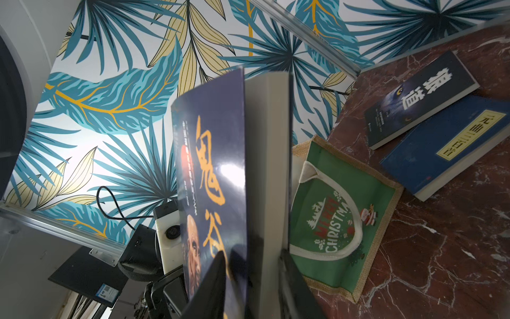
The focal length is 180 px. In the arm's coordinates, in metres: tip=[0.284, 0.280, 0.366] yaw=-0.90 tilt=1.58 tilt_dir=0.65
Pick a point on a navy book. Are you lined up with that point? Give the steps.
Navy book: at (447, 146)
Spot straight below the gripper: below the image
Offset right in the image ≈ 0.160 m
Offset up in the image ≈ 0.246 m
Image right, in the arm's axes = (cos(yaw), sin(yaw)) = (cos(-0.90), sin(-0.90)) = (0.622, -0.783)
Image up, in the arm's axes = (-sin(yaw), cos(yaw)) = (0.783, 0.622)
Move = offset right × image right + offset up × image up = 0.160 × (0.622, -0.783) + 0.246 × (0.783, 0.622) = (0.292, 0.028) m
New position = tip + move = (0.284, 0.280) + (0.292, 0.028) = (0.576, 0.308) m
Length of the move = √(0.292² + 0.028²) = 0.293 m
Lined up (within 0.02 m)? 0.293 ≥ 0.02, so no
